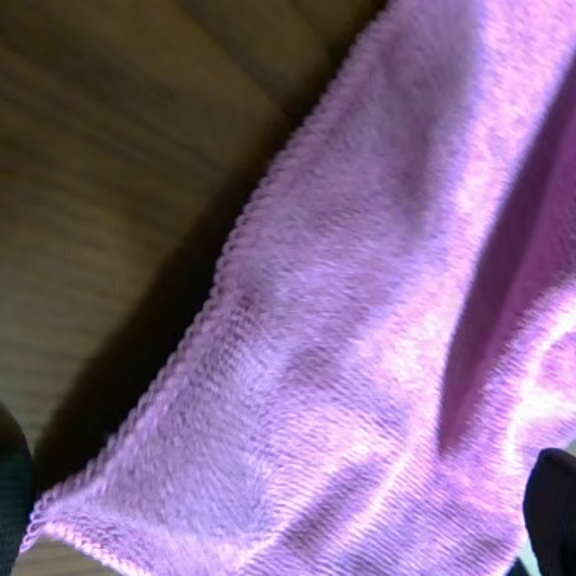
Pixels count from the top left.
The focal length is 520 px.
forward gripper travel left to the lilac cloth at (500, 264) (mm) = 80
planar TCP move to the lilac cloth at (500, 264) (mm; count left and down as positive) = [-73, -7]
